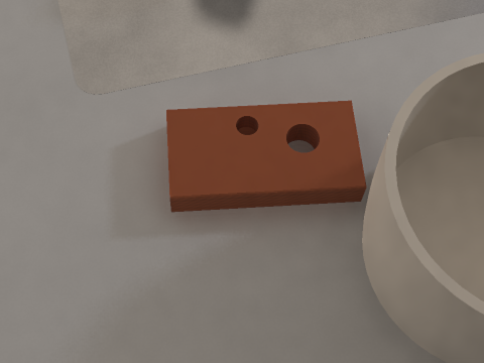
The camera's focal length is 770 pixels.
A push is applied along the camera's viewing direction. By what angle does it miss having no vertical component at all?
63°.
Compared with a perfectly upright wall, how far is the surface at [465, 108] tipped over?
3°.
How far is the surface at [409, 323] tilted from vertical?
5°.
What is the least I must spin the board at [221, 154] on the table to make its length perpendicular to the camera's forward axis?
5°.
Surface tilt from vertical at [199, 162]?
90°.
